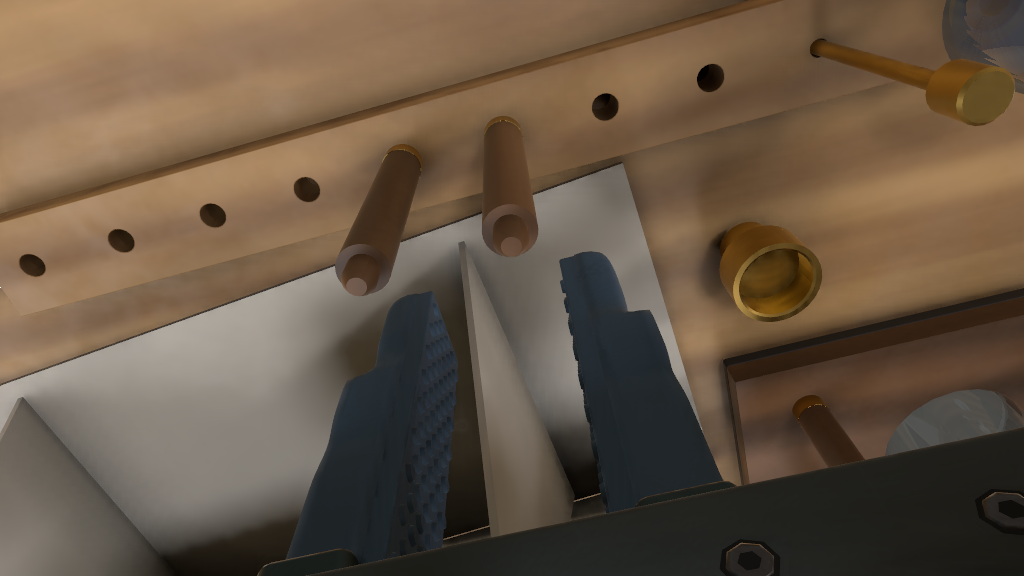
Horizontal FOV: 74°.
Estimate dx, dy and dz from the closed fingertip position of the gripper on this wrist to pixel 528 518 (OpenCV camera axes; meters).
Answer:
(0.008, 0.084, 0.112)

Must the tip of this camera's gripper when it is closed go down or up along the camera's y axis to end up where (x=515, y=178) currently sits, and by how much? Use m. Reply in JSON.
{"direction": "up", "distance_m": 0.039}

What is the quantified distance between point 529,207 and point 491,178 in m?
0.027

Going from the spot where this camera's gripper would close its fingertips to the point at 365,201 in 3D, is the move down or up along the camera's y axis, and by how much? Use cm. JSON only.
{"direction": "up", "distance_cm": 3.5}

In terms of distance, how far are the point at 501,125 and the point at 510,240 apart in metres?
0.101

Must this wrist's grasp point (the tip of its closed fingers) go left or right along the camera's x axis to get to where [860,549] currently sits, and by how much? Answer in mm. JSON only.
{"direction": "right", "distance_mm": 29}

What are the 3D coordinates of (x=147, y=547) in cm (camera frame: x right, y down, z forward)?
(-21.9, 15.6, 40.9)

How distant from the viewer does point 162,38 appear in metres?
0.285

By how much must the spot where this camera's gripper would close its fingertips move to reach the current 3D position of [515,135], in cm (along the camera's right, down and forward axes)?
(0.3, -6.4, 10.7)

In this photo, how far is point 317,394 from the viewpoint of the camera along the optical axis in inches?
14.40

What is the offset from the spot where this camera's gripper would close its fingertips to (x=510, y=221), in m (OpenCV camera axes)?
(0.001, -0.024, 0.032)

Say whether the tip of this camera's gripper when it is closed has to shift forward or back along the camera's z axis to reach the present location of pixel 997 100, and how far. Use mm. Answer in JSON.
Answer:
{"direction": "forward", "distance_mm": 33}

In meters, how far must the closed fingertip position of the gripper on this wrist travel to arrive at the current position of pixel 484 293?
0.182

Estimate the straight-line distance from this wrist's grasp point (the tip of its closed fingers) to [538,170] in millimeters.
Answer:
152

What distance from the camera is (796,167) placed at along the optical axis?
31.9cm

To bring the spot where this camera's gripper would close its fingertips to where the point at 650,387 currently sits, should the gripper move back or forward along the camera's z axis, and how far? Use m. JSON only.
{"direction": "back", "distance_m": 0.053}

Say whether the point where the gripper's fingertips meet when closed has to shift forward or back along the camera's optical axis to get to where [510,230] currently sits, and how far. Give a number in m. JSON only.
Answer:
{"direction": "forward", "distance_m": 0.030}

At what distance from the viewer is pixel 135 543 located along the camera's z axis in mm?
401

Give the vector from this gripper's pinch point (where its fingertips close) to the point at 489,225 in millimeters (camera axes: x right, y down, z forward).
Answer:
(-5, -23, 39)
